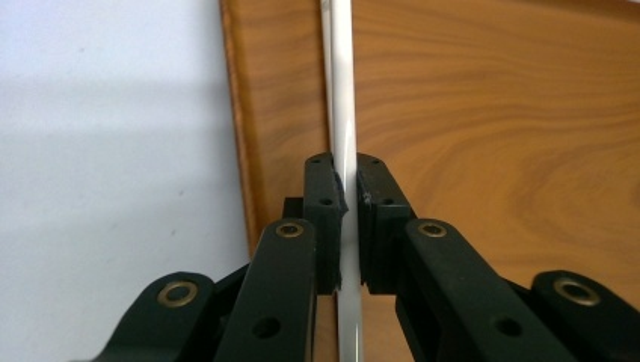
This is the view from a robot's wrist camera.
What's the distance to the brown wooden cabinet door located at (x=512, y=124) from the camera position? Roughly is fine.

0.17 metres

